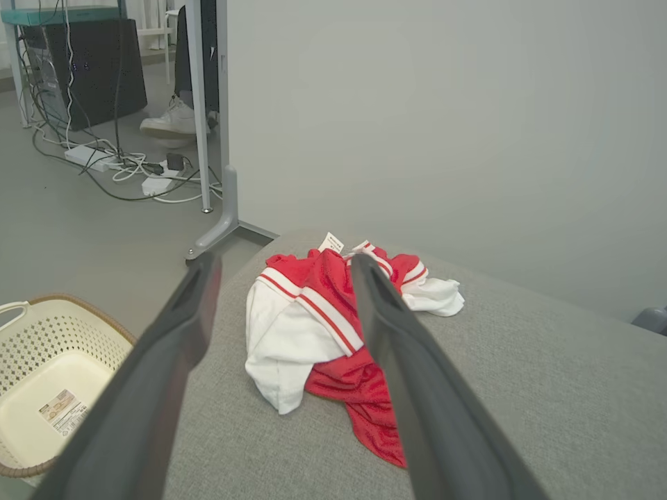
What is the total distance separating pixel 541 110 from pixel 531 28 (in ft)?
0.408

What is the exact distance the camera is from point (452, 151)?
2.167ft

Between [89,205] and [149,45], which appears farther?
[149,45]

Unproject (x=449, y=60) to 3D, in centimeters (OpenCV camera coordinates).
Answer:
(19.6, -32.2, 58.4)

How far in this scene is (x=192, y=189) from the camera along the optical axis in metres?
1.246

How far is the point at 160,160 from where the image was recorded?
1.349 m

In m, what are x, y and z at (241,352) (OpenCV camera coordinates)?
(-0.089, 0.099, 0.319)

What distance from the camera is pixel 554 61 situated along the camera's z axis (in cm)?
53.4

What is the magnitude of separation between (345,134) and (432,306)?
1.537ft

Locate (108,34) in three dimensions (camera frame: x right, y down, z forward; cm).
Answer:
(-111.6, -107.9, 151.4)

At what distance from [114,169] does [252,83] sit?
3.006 ft

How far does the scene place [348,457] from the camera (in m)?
0.256

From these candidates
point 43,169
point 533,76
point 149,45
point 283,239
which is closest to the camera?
point 283,239

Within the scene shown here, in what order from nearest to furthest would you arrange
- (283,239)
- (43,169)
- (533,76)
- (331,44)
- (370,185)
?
(283,239)
(533,76)
(331,44)
(370,185)
(43,169)

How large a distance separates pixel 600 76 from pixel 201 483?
711mm

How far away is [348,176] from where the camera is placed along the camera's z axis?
77.2 cm

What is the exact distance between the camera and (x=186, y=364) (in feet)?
0.243

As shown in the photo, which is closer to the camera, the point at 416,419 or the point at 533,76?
the point at 416,419

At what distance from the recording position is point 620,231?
0.622m

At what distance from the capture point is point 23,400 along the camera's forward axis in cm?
56.4

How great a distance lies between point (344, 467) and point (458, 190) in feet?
1.884

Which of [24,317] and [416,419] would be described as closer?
[416,419]

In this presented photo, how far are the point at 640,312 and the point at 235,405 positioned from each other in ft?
2.533
